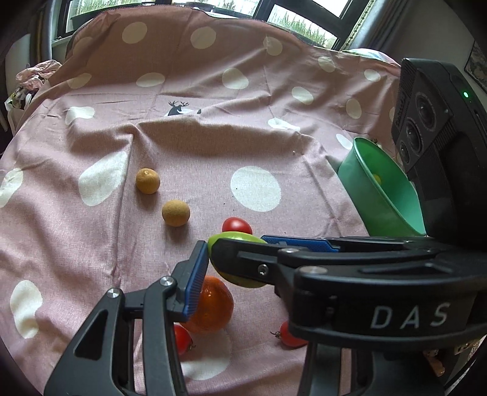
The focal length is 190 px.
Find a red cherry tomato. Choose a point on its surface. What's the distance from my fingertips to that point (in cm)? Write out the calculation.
Where the fingertips would meet: at (243, 248), depth ≈ 13.1 cm
Red cherry tomato: at (232, 223), depth ≈ 16.8 cm
Forward = object depth - fingertip depth = 16.8 - 13.1 = 3.7 cm
Right of the fingertips ≈ -1.0 cm
Down from the fingertips ≈ -1.3 cm
Total distance = sqrt(forward^2 + right^2 + down^2) = sqrt(3.7^2 + (-1.0)^2 + (-1.3)^2) = 4.0 cm
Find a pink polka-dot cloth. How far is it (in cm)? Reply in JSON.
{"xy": [224, 138], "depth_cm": 24.0}
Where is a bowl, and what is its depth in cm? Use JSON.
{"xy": [384, 198], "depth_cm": 17.6}
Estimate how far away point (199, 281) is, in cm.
9.0
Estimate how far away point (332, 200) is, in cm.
22.9
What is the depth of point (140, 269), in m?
0.13
